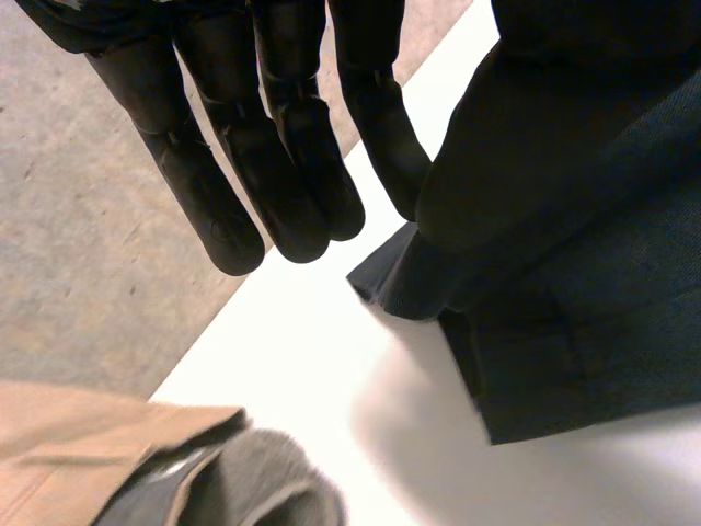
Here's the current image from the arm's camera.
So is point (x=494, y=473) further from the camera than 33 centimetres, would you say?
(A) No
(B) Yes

(A) No

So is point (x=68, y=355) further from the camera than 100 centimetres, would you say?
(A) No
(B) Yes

(A) No

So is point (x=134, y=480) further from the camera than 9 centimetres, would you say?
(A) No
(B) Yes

(B) Yes

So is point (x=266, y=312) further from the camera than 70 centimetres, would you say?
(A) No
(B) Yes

(A) No

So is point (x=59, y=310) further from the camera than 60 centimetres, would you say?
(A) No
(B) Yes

(A) No

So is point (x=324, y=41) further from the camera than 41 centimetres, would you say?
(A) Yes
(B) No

(A) Yes

